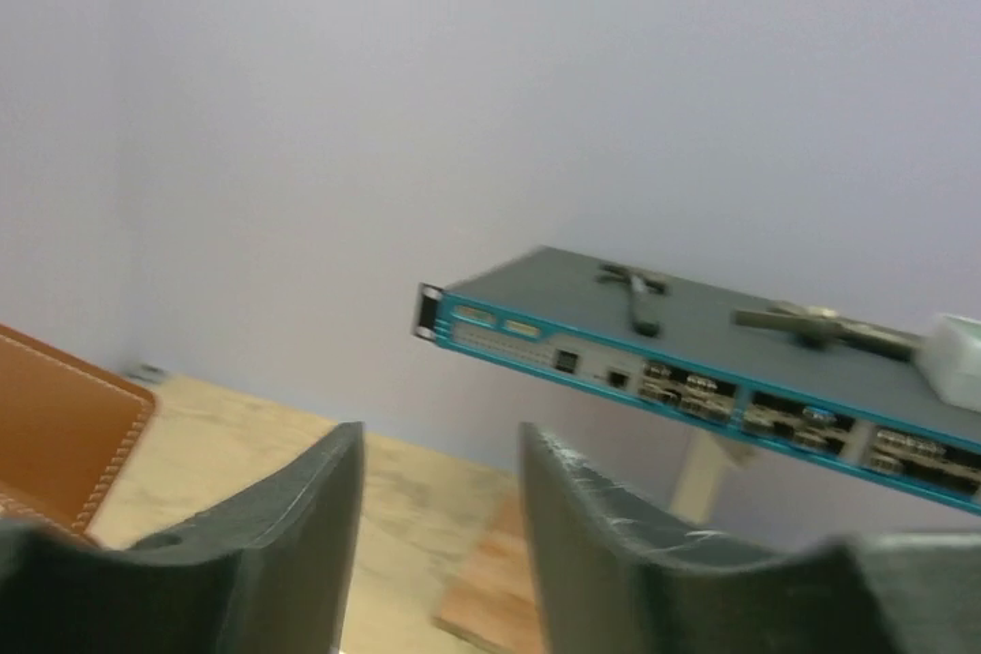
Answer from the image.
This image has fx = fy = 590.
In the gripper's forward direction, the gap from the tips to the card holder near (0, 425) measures 0.017 m.
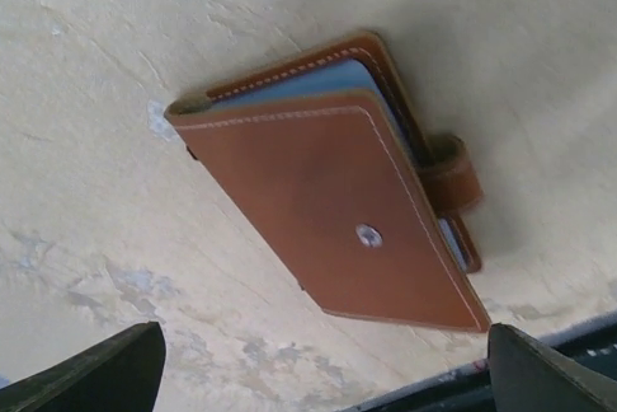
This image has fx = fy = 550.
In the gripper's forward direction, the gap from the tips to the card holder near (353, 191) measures 0.035 m.
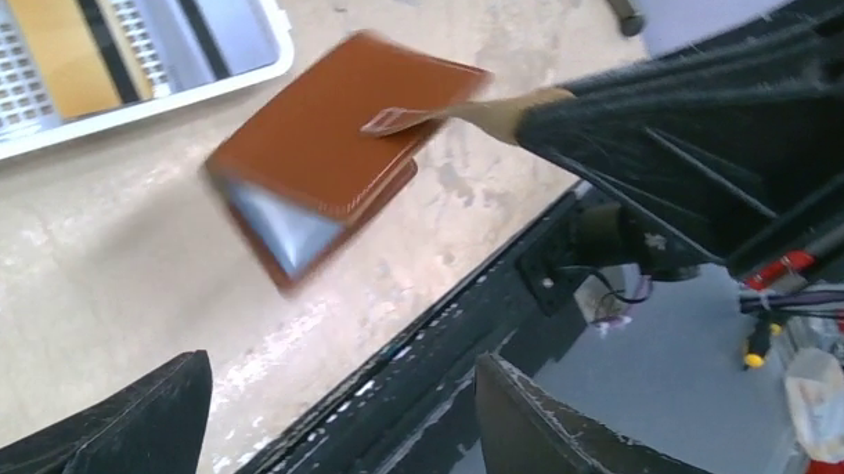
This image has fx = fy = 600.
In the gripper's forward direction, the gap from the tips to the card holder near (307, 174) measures 0.089 m.
